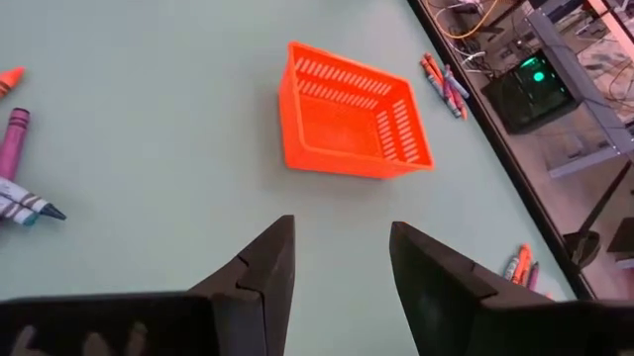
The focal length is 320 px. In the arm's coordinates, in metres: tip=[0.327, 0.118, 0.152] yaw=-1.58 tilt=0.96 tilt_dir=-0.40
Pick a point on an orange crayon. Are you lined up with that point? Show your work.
Orange crayon: pixel (10, 77)
Spot straight below the gripper: (228, 294)
Error right in the picture ≈ -0.164 m
Error up in the picture ≈ 0.120 m
Picture right, in the arm's axes = (cos(yaw), sin(yaw)) = (cos(-1.58), sin(-1.58)) = (-0.009, -1.000)
Picture up, in the arm's axes = (-sin(yaw), cos(yaw)) = (1.000, -0.009)
Move = error right × picture right + error up × picture up = -0.164 × (-0.009, -1.000) + 0.120 × (1.000, -0.009) = (0.121, 0.163) m
New position = tip + move = (0.327, 0.118) + (0.121, 0.163) = (0.448, 0.281) m
Distance to move = √(0.121² + 0.163²) = 0.203 m
Lined up (within 0.02 m)? 0.203 ≥ 0.02, so no
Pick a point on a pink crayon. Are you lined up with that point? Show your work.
Pink crayon: pixel (21, 117)
Spot straight below the gripper: (228, 294)
Error right in the picture ≈ -0.149 m
Error up in the picture ≈ 0.094 m
Picture right, in the arm's axes = (cos(yaw), sin(yaw)) = (cos(-1.58), sin(-1.58)) = (-0.009, -1.000)
Picture up, in the arm's axes = (-sin(yaw), cos(yaw)) = (1.000, -0.009)
Move = error right × picture right + error up × picture up = -0.149 × (-0.009, -1.000) + 0.094 × (1.000, -0.009) = (0.095, 0.148) m
New position = tip + move = (0.327, 0.118) + (0.095, 0.148) = (0.422, 0.266) m
Distance to move = √(0.095² + 0.148²) = 0.176 m
Lined up (within 0.02 m)? 0.176 ≥ 0.02, so no
